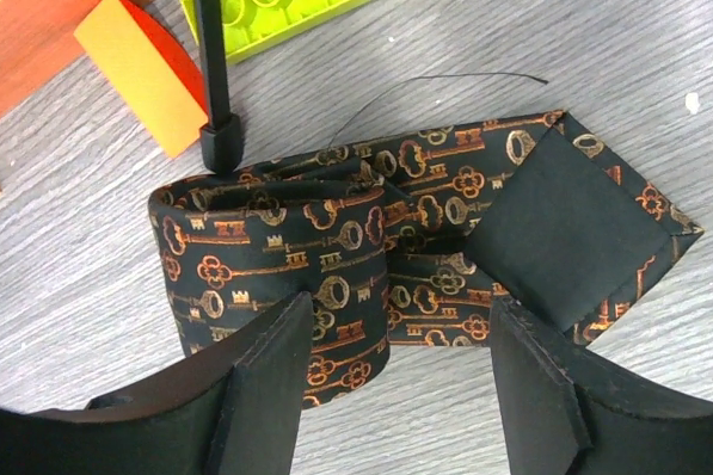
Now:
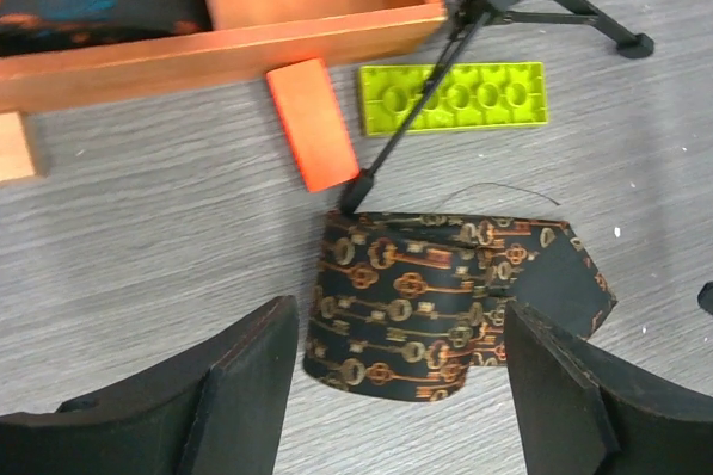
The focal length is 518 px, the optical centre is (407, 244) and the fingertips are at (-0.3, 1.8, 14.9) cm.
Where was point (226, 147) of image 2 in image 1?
[107, 124]
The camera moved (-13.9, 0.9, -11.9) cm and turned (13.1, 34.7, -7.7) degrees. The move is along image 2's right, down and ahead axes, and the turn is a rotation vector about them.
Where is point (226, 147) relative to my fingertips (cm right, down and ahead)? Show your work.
Same point in image 1: (107, 124)
Lens distortion: small
With the camera's turn undone = (107, 124) rotated by (-13.1, -34.7, 7.7) degrees = (-588, 89)
Shift in x = -588 − 226 = -814 px
Pixels from centre = -588 − 407 = -995 px
Depth = (focal length × move right − pixels from centre × move ahead) / shift = (518 × (-13.9) − (-995) × (-11.9)) / (-814) = (-7200.2 − 11840.5) / (-814) = -19040.7 / (-814) = 23.4 cm
Right of the camera = (x − centre x) × depth / focal length = (226 − 407) × 23.4 / 518 = -8.2 cm
Down from the camera = (y − centre y) × depth / focal length = (147 − 244) × 23.4 / 518 = -4.4 cm
From the fingertips = (right, down, depth) − fingertips = (-8.2, -4.4, 23.4) − (-0.3, 1.8, 14.9) = (-7.9, -6.2, 8.5) cm
Between the fingers? no
